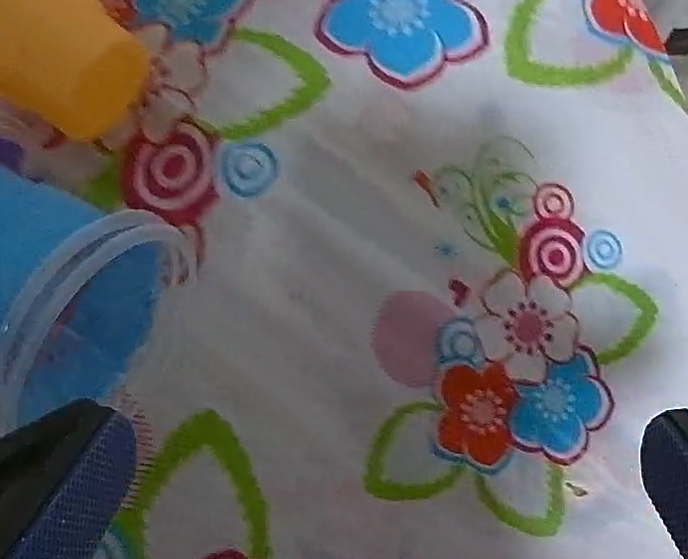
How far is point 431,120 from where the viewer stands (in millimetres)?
257

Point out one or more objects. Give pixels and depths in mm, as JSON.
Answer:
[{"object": "blue cup", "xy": [14, 265], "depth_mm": 128}]

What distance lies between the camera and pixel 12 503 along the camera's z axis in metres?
0.08

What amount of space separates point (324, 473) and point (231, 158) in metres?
0.14

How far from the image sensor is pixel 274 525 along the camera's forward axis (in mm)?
221

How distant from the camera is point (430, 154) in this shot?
0.25 m

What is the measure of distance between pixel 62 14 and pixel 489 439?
0.25 metres

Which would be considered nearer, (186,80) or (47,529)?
(47,529)

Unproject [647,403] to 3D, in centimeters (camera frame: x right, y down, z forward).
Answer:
(11.8, 5.0, 21.6)

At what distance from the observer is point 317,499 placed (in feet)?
0.73

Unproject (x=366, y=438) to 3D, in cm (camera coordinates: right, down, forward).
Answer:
(0.8, 6.0, 22.6)

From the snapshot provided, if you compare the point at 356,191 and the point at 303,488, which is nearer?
the point at 303,488

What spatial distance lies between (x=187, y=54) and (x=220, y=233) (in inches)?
3.90

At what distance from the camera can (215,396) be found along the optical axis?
0.776 ft

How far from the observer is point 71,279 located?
0.13m

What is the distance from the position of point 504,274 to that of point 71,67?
198mm

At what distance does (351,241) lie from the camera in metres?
0.25

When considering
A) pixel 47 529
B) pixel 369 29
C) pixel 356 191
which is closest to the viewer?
pixel 47 529
